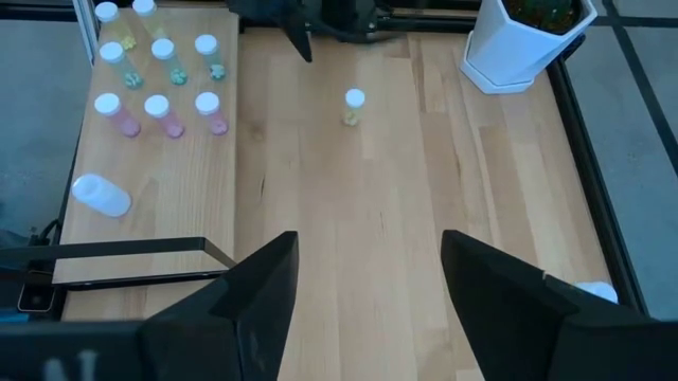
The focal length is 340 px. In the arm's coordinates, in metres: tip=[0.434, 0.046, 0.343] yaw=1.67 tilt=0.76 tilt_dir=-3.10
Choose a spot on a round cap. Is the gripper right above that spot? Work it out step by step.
Round cap: at (156, 105)
Spot straight below the gripper: (331, 312)
Offset right in the picture ≈ -0.208 m
Offset up in the picture ≈ 0.216 m
Picture right, in the arm's axes = (cos(yaw), sin(yaw)) = (cos(1.67), sin(1.67)) = (-0.099, 0.995)
Picture up, in the arm's axes = (-sin(yaw), cos(yaw)) = (-0.995, -0.099)
Move = offset right × picture right + offset up × picture up = -0.208 × (-0.099, 0.995) + 0.216 × (-0.995, -0.099) = (-0.194, -0.228) m
Target = tip + move = (0.434, 0.046) + (-0.194, -0.228) = (0.240, -0.182) m
Length of the move = √((-0.194)² + (-0.228)²) = 0.299 m
Lined up (within 0.02 m)? 0.299 ≥ 0.02, so no
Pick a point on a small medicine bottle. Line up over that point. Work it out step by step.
Small medicine bottle: at (109, 107)
Spot straight below the gripper: (331, 312)
Offset right in the picture ≈ -0.260 m
Offset up in the picture ≈ 0.211 m
Picture right, in the arm's axes = (cos(yaw), sin(yaw)) = (cos(1.67), sin(1.67)) = (-0.099, 0.995)
Picture up, in the arm's axes = (-sin(yaw), cos(yaw)) = (-0.995, -0.099)
Move = offset right × picture right + offset up × picture up = -0.260 × (-0.099, 0.995) + 0.211 × (-0.995, -0.099) = (-0.184, -0.280) m
Target = tip + move = (0.434, 0.046) + (-0.184, -0.280) = (0.250, -0.234) m
Length of the move = √((-0.184)² + (-0.280)²) = 0.335 m
Already lined up (within 0.02 m)? 0.335 ≥ 0.02, so no
